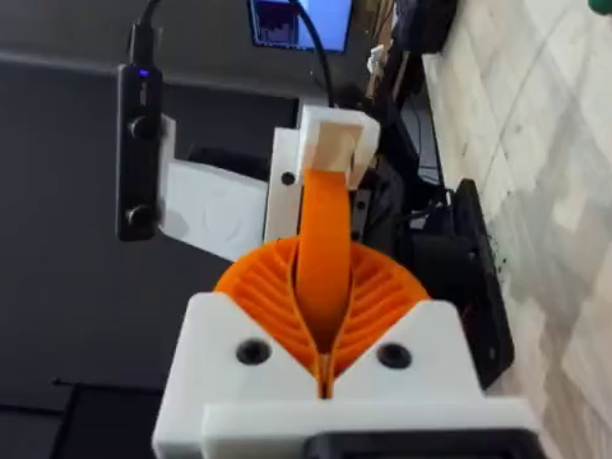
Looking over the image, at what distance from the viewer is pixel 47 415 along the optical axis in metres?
2.130

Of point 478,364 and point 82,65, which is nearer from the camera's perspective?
point 478,364

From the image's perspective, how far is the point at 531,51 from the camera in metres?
0.387

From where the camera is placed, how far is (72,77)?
3.264 meters

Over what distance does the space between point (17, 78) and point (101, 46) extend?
2.102ft

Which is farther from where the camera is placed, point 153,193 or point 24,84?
point 24,84

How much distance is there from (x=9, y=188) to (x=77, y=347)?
1.138 m

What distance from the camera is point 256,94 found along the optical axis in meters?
3.447

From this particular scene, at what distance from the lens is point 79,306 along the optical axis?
2.401m

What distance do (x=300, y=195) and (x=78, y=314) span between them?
8.003 ft

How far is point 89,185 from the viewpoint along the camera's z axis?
2.798m

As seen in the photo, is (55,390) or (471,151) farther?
(55,390)

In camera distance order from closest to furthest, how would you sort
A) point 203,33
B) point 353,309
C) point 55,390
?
point 353,309 → point 55,390 → point 203,33

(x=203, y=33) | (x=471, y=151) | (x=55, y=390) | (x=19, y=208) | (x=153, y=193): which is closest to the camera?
(x=153, y=193)

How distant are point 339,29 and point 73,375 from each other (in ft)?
6.401

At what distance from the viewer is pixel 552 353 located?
30.9cm

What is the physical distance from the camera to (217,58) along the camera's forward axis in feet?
10.596

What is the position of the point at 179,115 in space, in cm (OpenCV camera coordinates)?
(-89.0, -80.3, 326.6)

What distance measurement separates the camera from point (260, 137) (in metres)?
3.236

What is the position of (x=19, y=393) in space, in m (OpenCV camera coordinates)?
(-1.321, 0.757, 2.169)

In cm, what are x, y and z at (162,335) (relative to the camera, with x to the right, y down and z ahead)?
(-71.6, 53.2, 234.1)

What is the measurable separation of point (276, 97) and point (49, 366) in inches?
89.44

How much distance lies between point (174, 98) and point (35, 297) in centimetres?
165.3
